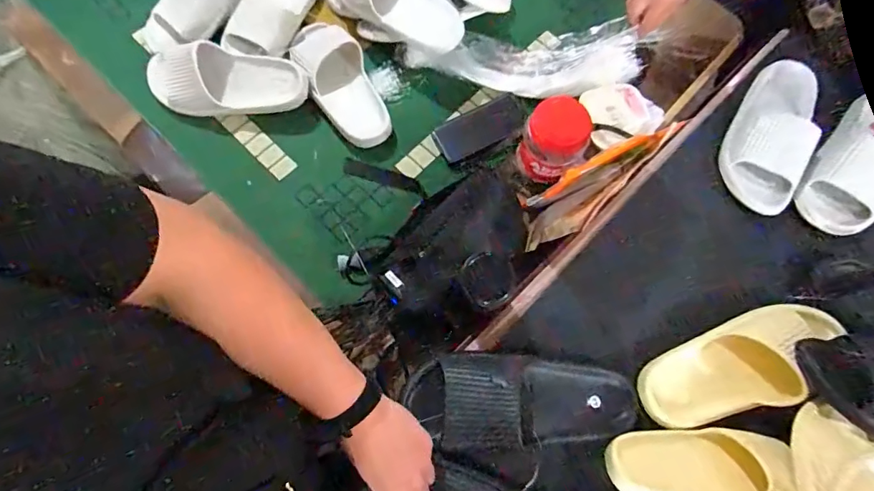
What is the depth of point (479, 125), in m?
0.80
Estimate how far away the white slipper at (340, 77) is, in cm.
79.1
